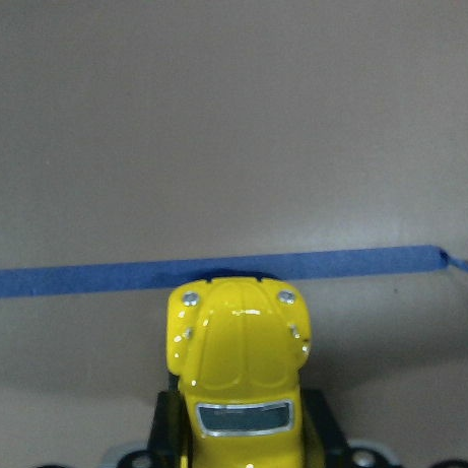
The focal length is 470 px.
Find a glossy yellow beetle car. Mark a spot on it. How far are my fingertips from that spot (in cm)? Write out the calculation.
Where the fingertips would meet: pixel (244, 414), depth ~ 16.0 cm
Glossy yellow beetle car: pixel (238, 330), depth ~ 14.4 cm
Forward = object depth - fingertip depth = 14.4 - 16.0 = -1.6 cm
Right of the fingertips ~ -0.3 cm
Down from the fingertips ~ -3.2 cm
Straight-line distance = sqrt(forward**2 + right**2 + down**2) = sqrt((-1.6)**2 + (-0.3)**2 + (-3.2)**2) = 3.6 cm
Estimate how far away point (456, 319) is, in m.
0.18
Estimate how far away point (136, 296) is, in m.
0.17
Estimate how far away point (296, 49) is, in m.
0.17
